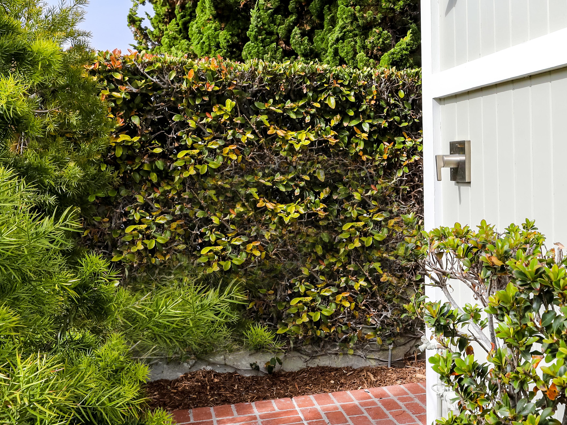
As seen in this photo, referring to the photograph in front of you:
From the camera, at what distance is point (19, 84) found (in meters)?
2.42

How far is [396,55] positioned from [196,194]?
12.2 ft

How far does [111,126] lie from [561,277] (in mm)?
3373

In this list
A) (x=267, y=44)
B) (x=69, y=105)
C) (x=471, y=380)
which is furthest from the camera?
(x=267, y=44)

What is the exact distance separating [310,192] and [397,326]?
1316mm

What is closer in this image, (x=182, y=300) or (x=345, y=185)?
(x=182, y=300)

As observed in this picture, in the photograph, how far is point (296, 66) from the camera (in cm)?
460

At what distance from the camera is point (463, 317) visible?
210cm

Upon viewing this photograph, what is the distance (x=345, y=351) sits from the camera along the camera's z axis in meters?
4.88

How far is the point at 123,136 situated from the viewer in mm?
4406

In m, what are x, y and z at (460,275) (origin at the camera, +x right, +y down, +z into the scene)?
(0.69, 0.25, 2.25)

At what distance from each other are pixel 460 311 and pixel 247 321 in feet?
8.38

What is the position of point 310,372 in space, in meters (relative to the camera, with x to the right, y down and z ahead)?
(0.23, 1.26, 4.83)

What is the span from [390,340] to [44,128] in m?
3.09

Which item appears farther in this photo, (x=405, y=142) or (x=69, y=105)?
(x=405, y=142)

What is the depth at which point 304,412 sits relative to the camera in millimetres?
4191

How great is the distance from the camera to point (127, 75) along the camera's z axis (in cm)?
444

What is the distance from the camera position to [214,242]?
462cm

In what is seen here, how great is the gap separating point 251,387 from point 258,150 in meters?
1.78

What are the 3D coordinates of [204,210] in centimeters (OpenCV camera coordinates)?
(-57, -2, 462)

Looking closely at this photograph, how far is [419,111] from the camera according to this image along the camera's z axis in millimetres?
4692

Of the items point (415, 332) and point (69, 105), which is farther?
point (415, 332)

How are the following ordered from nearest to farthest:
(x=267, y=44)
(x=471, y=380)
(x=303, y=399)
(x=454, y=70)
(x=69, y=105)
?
(x=471, y=380) → (x=454, y=70) → (x=69, y=105) → (x=303, y=399) → (x=267, y=44)
